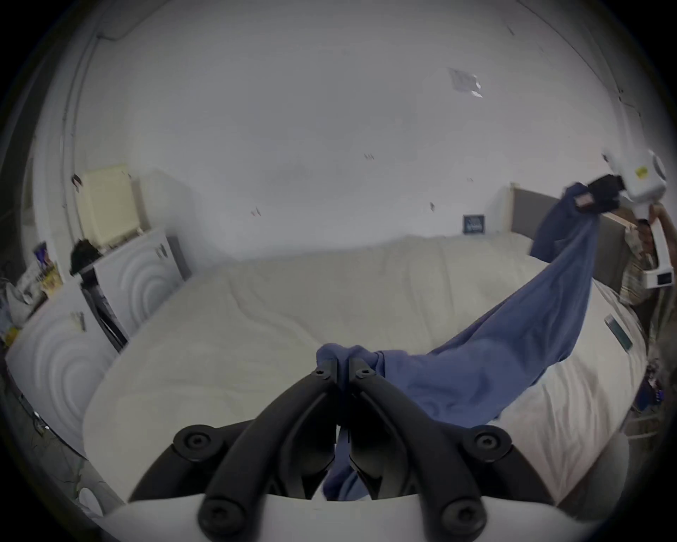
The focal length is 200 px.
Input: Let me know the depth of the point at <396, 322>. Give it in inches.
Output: 19.6 inches
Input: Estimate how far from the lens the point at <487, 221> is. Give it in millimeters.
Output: 1044 millimeters
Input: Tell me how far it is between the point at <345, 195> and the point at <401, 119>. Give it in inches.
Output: 20.4 inches
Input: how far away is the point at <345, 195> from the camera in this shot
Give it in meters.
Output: 0.992 meters
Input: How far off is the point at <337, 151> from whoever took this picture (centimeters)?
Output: 89.3 centimeters
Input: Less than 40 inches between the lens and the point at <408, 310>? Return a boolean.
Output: true
